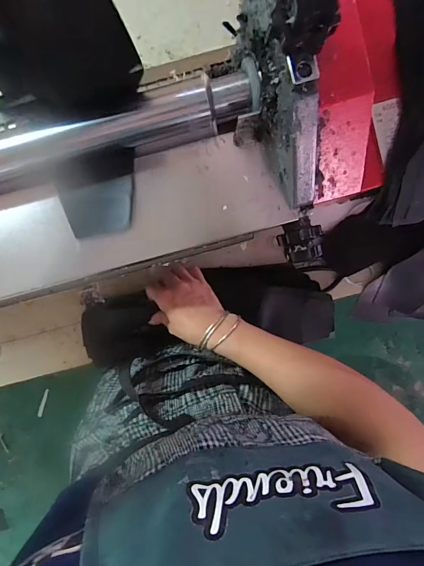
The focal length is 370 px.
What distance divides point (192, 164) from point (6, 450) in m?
1.588

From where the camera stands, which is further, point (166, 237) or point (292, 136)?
point (166, 237)

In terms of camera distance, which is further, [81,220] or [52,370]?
[52,370]

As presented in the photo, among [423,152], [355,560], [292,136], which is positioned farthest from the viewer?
[423,152]

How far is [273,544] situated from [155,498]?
0.072 metres

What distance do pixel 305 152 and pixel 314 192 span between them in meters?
0.047

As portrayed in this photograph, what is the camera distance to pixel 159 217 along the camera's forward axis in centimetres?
36.9

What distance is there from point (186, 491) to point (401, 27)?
42.6 centimetres

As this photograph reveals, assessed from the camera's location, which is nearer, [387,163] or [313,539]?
[313,539]

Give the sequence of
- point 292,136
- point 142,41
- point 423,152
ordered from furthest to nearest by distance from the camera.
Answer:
point 142,41, point 423,152, point 292,136

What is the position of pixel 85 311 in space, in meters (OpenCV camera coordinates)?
(-0.198, 0.045, 0.565)

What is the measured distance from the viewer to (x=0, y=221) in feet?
1.198

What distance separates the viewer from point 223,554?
0.591 feet

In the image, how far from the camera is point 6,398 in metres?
1.426

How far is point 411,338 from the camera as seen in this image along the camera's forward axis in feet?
4.818

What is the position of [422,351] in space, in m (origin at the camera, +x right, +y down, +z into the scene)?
(0.849, 0.277, 1.485)

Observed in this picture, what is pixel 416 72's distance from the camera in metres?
0.344

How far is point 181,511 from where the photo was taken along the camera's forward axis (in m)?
0.201

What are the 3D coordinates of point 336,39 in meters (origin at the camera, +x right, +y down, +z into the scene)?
(0.098, -0.191, 0.293)

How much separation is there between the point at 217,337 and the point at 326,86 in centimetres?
27.1

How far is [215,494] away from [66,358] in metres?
0.441

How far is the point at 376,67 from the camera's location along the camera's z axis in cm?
36.1

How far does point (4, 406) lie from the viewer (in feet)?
4.722
